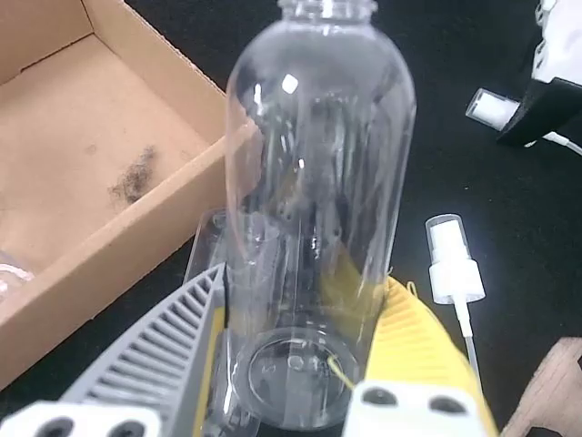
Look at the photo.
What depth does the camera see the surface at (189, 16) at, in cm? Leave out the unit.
31.1
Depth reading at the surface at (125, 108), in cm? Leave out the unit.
26.2
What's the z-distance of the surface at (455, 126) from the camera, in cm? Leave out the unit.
27.2
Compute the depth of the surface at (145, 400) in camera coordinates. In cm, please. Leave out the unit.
8.0
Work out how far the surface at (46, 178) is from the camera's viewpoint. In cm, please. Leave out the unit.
23.8
